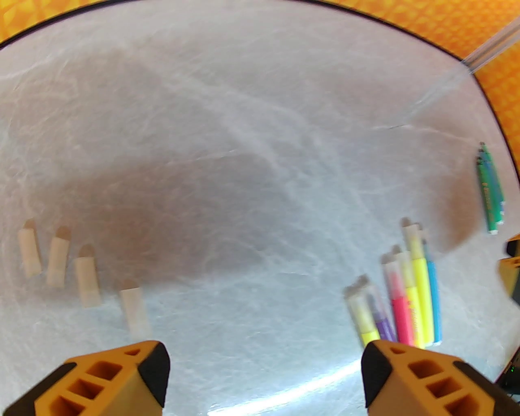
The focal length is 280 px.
Question: With the camera held level facing south, which way from centre lies the yellow pen near (412, 231), west or east?
Answer: west

Question: Holding the yellow pen near (412, 231) still, which way must the gripper be shifted, left or right as the camera sees it, to end up at the yellow pen near (412, 231)?
Answer: right

Question: Should a rope on the purple pen near (374, 301) be pulled rightwards to centre it in the frame?
Answer: no

Question: Rotating the image by a full turn, which half holds the purple pen near (374, 301), left or right?
Answer: right

